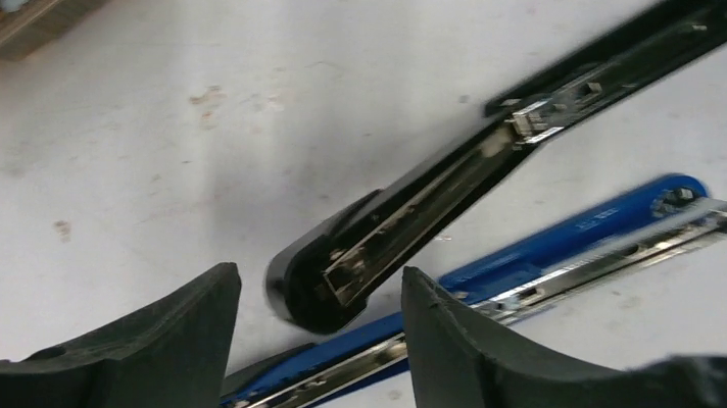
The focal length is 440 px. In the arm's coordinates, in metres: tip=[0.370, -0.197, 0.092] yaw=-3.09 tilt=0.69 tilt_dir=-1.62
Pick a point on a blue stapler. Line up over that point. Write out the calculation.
Blue stapler: pixel (663, 220)
Going straight down, the gripper lands at: (316, 251)
Error right in the picture ≈ 0.175 m
Error up in the picture ≈ 0.006 m
Picture right, in the arm's axes = (cos(yaw), sin(yaw)) = (cos(-3.09), sin(-3.09)) = (-0.999, -0.052)
Picture up, in the arm's axes = (-sin(yaw), cos(yaw)) = (0.052, -0.999)
Move = error right × picture right + error up × picture up = 0.175 × (-0.999, -0.052) + 0.006 × (0.052, -0.999) = (-0.175, -0.015) m
Goal = tip + move = (0.370, -0.197) + (-0.175, -0.015) = (0.195, -0.212) m
Distance to move = √((-0.175)² + (-0.015)²) = 0.176 m
Lined up already (within 0.02 m)? 0.176 ≥ 0.02, so no
